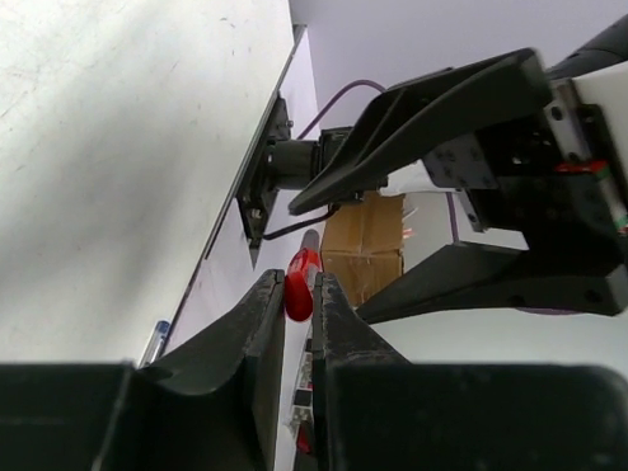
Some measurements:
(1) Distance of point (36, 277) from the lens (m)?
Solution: 0.260 m
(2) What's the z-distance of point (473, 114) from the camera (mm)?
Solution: 187 mm
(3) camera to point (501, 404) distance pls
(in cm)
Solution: 3.3 cm
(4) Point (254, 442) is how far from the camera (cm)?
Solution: 7.2 cm
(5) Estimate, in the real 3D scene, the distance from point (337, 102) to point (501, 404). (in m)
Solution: 0.886 m
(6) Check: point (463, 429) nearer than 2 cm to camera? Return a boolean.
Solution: false
